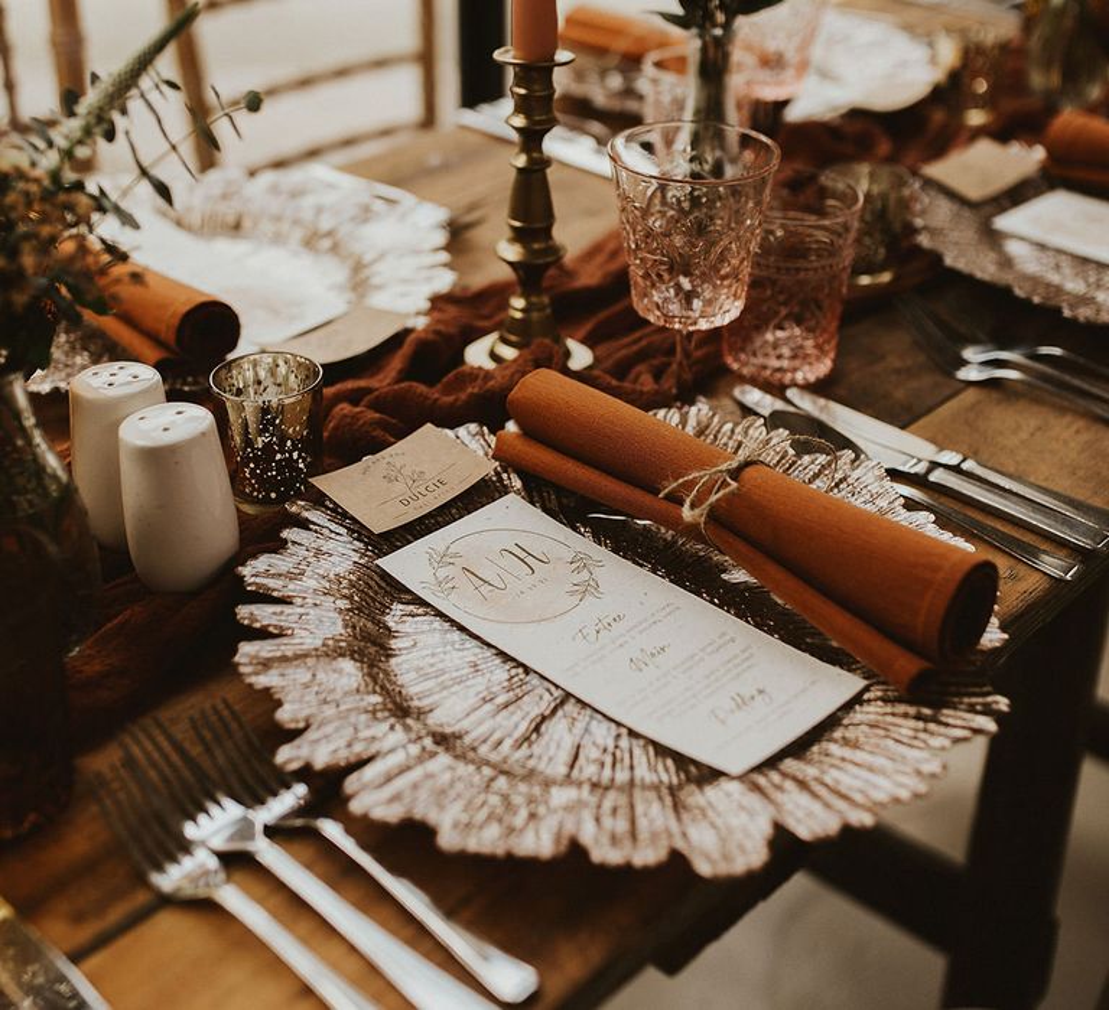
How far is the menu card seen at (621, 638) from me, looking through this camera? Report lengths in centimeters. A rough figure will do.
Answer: approx. 80 cm
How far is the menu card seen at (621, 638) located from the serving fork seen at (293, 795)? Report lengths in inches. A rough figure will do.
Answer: approx. 6 in
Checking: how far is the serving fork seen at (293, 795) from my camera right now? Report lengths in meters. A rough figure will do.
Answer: approx. 0.74 m
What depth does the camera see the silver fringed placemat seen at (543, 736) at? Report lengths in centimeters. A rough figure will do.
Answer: approx. 75 cm
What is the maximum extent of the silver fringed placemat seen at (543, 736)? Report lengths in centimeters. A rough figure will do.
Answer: approx. 29 cm
